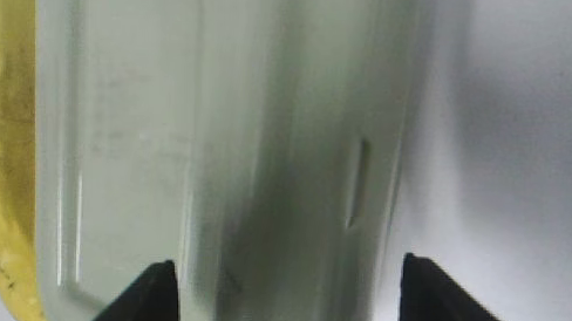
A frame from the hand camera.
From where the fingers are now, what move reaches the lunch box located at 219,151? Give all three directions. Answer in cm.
Left 1.5 cm, up 2.5 cm and forward 2.1 cm
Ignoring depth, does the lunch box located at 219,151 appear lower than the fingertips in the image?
No
